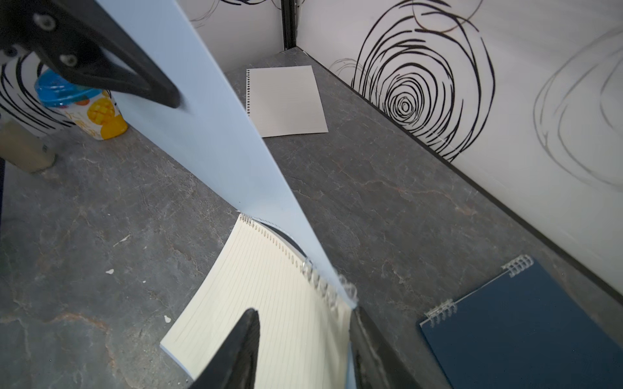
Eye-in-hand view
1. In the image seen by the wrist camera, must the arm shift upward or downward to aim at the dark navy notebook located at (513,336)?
down
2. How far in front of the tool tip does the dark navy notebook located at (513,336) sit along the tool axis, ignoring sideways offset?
around 0.109 metres
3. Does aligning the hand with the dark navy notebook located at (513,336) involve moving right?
yes
